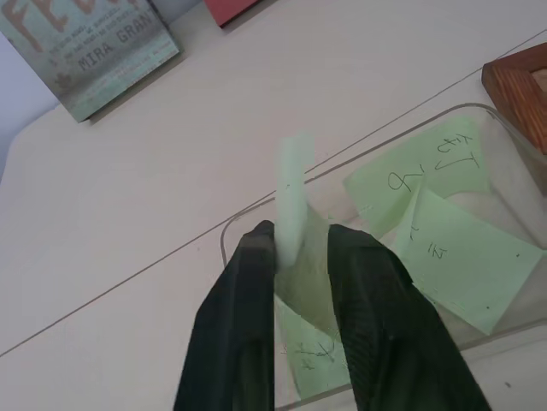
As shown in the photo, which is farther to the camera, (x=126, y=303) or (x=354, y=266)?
(x=126, y=303)

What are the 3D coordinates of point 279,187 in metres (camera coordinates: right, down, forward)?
(0.002, -0.005, 0.092)

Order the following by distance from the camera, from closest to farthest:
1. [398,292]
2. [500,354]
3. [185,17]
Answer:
1. [398,292]
2. [500,354]
3. [185,17]

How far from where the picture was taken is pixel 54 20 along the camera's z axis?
15.73 inches

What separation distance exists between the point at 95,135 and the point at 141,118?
82 millimetres

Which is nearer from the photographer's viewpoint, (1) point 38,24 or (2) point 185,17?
(1) point 38,24

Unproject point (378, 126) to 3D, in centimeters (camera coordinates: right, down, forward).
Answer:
(7.5, -5.8, 24.3)

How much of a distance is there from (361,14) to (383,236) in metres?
0.234

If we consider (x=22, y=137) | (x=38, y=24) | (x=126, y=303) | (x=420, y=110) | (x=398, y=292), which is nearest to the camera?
(x=398, y=292)

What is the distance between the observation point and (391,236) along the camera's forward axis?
0.189 metres

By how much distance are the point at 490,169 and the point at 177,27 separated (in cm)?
45.8

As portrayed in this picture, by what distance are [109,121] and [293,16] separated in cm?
26.4

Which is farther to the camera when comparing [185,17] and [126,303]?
[185,17]

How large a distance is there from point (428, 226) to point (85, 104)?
0.441 m

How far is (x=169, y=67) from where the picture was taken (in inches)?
17.21

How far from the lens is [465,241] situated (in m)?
0.175

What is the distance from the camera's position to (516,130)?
191 millimetres

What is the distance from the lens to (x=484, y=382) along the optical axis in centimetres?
15.0

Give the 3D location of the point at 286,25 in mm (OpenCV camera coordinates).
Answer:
(14, -197, 364)

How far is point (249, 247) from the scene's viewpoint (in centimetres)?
7.7

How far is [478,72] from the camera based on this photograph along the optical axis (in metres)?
0.227

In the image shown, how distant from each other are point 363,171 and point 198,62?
30.7cm

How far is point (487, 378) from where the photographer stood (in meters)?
0.150
